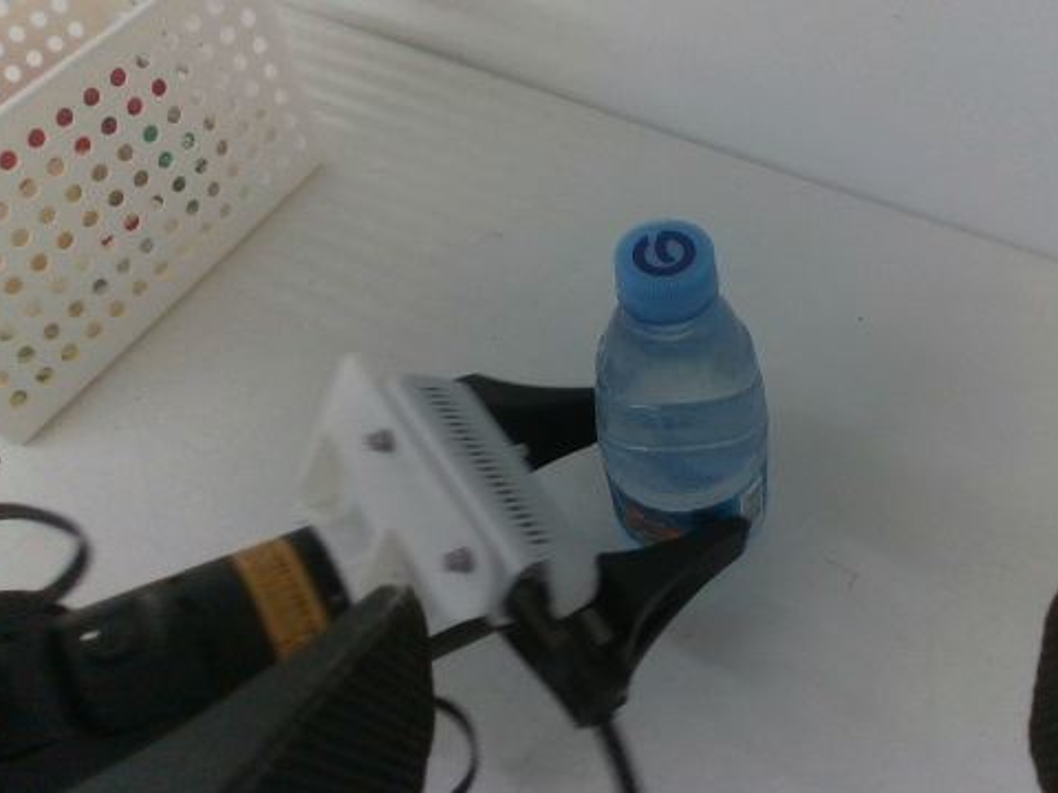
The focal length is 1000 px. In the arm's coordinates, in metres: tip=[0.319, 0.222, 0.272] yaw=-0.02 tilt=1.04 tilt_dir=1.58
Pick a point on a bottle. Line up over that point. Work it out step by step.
Bottle: pixel (679, 397)
Going straight down, the gripper lands: below the image
Offset right in the image ≈ -0.014 m
Offset up in the image ≈ 0.152 m
Image right, in the arm's axes = (cos(yaw), sin(yaw)) = (cos(-0.02), sin(-0.02)) = (1.000, -0.020)
Image up, in the arm's axes = (-sin(yaw), cos(yaw)) = (0.020, 1.000)
Move = offset right × image right + offset up × image up = -0.014 × (1.000, -0.020) + 0.152 × (0.020, 1.000) = (-0.011, 0.152) m
New position = tip + move = (0.319, 0.222) + (-0.011, 0.152) = (0.308, 0.374) m
Length of the move = √((-0.011)² + 0.152²) = 0.152 m
Lined up already (within 0.02 m)? 0.152 ≥ 0.02, so no
